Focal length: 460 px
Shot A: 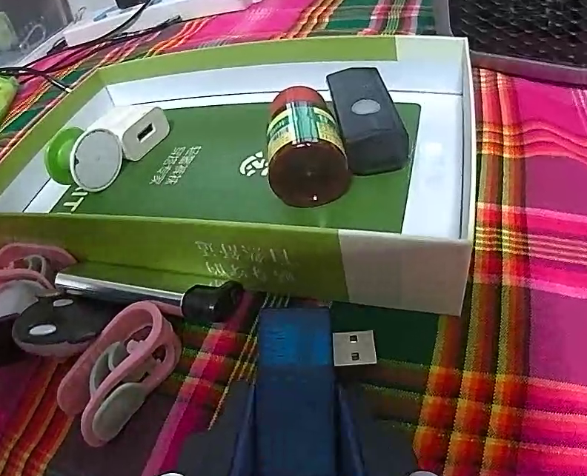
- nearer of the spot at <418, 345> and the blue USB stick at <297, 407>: the blue USB stick at <297, 407>
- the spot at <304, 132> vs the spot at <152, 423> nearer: the spot at <152, 423>
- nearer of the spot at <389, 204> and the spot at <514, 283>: the spot at <514, 283>
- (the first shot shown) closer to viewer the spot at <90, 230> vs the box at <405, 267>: the box at <405, 267>
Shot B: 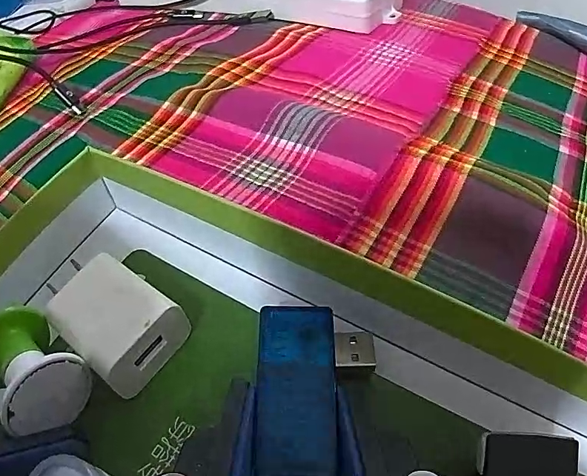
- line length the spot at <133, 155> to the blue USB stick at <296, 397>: 15.3 cm
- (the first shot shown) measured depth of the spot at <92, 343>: 13.7 cm
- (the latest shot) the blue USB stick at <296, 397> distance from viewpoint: 11.4 cm
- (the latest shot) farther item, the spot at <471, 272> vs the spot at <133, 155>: the spot at <133, 155>
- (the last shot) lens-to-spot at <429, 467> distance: 11.2 cm
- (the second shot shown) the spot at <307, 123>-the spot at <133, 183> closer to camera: the spot at <133, 183>
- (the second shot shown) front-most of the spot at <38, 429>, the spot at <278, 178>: the spot at <38, 429>
